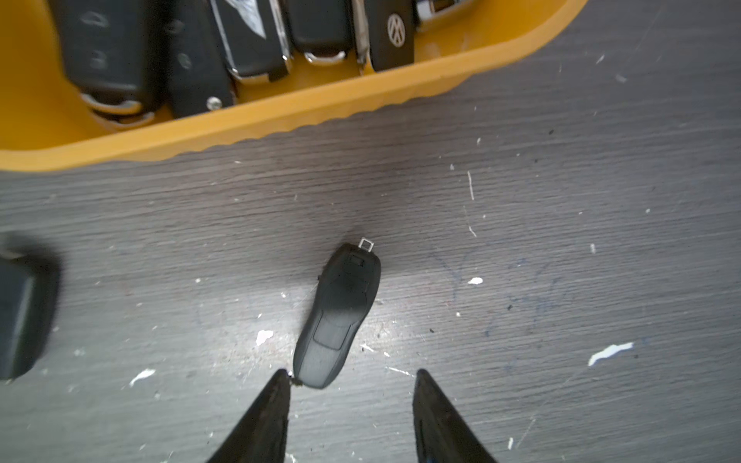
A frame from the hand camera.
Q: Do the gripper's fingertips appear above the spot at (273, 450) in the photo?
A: yes
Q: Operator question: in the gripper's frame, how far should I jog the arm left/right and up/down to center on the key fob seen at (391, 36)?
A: 0.014 m to the right and 0.110 m up
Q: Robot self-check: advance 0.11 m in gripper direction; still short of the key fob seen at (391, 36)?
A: no
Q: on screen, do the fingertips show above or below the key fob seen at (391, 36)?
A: below
